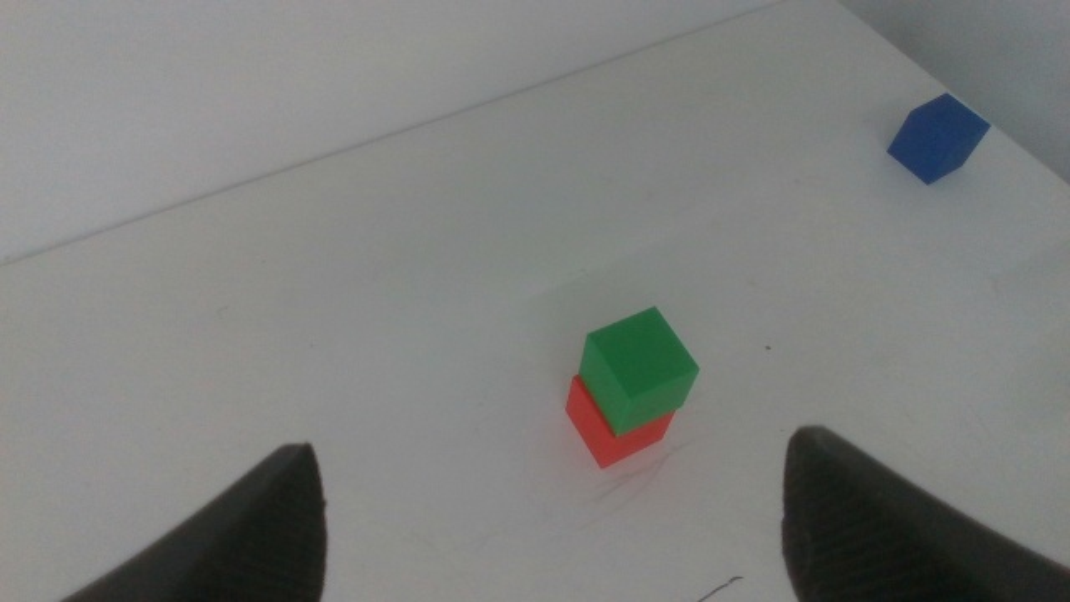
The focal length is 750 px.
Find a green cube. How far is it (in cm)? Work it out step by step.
Location: (637, 367)
Endpoints: (592, 396), (680, 342)
Span in pixels = sqrt((680 - 592)^2 + (396 - 342)^2) = 103 px
Actual span: about 6.5 cm
Depth = focal length * actual span / span in pixels = 750 * 6.5 / 103 = 47.3 cm
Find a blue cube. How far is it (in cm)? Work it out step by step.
Location: (942, 132)
Endpoints: (908, 117), (965, 159)
Span in pixels = sqrt((965 - 908)^2 + (159 - 117)^2) = 71 px
Actual span: about 6.0 cm
Depth = focal length * actual span / span in pixels = 750 * 6.0 / 71 = 63.4 cm
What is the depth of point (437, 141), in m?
0.698
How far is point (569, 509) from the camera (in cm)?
50.1
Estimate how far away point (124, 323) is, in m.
0.578
